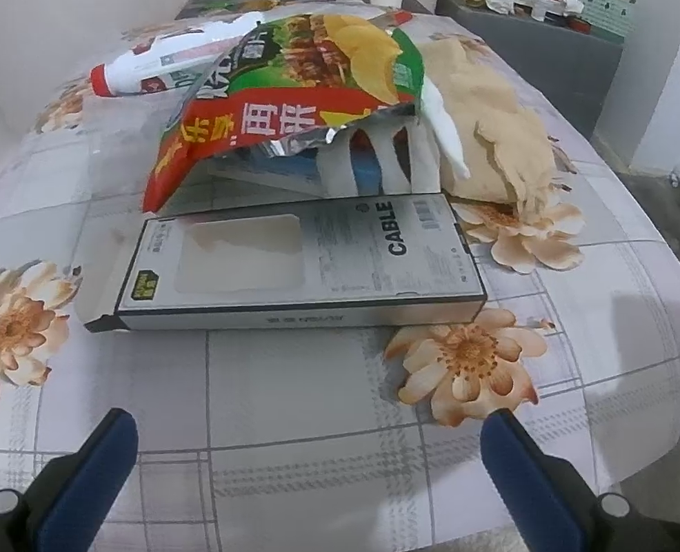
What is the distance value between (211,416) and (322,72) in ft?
0.66

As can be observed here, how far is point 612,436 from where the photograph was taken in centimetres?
19.3

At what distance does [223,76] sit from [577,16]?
3.974 ft

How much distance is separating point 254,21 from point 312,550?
451 millimetres

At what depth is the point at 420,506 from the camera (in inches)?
6.83

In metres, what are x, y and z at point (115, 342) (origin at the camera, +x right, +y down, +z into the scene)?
(-0.126, 0.037, 0.214)

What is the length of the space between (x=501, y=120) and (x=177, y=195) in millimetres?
241

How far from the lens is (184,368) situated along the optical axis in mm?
207

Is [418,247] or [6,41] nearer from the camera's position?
[418,247]

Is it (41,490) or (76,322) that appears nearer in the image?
(41,490)

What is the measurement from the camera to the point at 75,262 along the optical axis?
0.25 metres

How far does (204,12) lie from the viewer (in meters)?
0.69

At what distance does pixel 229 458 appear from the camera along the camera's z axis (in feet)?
0.59

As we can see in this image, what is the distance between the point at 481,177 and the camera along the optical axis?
268mm

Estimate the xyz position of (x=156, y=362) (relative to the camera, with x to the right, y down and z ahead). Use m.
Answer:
(-0.098, 0.046, 0.208)

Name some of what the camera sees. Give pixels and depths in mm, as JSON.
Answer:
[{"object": "chip bag", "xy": [298, 104], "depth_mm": 224}, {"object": "table", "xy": [305, 407], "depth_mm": 199}, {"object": "flat box", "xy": [298, 266], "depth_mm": 216}, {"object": "bottle", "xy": [167, 59], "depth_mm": 372}]

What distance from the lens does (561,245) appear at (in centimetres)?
27.0

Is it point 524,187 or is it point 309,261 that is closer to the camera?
point 309,261
